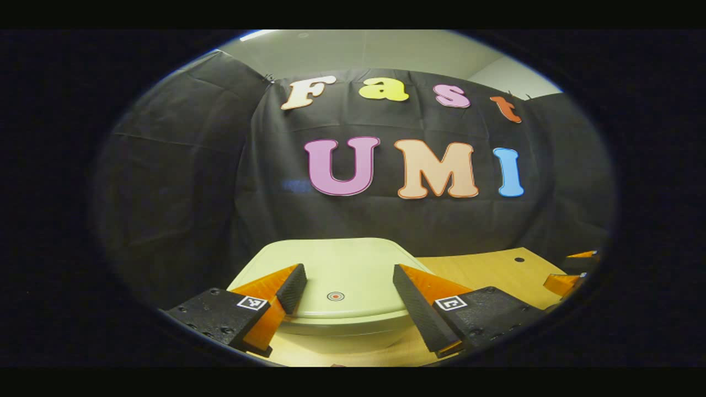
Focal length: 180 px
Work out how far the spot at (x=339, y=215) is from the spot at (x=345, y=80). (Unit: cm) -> ~82.5 centimeters.
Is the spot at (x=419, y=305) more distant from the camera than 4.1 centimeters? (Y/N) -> Y.
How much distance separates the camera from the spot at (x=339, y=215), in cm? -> ~73.3 centimeters.
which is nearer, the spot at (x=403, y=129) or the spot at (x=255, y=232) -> The spot at (x=403, y=129).
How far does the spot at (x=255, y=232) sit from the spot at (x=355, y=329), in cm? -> ~84.5 centimeters.
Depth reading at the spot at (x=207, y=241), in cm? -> ~49.7 centimeters.
